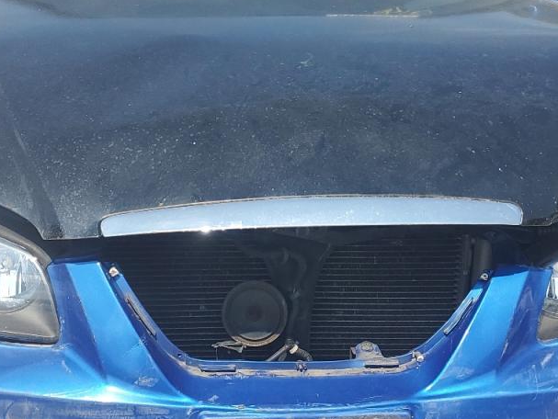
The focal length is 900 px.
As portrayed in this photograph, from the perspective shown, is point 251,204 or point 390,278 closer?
point 251,204

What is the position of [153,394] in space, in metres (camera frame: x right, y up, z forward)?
(-0.19, -0.28, 1.39)

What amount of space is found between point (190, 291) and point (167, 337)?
3.6 inches

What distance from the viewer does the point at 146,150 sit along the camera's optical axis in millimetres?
1452

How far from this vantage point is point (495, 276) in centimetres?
150

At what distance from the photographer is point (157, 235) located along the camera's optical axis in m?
1.52

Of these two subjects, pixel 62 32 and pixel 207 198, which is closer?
pixel 207 198

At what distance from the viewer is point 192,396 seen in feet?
4.57

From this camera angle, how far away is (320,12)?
208 cm

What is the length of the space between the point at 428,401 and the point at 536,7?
4.12 ft

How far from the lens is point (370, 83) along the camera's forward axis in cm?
166

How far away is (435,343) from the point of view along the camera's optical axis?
1467 millimetres

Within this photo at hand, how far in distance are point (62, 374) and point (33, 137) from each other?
15.3 inches

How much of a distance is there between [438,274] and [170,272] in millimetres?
471

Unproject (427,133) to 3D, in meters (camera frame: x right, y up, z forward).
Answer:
(0.25, 0.13, 1.51)

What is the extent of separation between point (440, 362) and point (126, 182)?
1.87 ft

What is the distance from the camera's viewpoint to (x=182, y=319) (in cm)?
157

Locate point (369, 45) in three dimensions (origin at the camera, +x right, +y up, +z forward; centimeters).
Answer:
(19, 34, 184)

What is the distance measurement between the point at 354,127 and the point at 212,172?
0.26m

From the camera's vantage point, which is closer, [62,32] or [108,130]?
[108,130]

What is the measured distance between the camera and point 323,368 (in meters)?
1.45
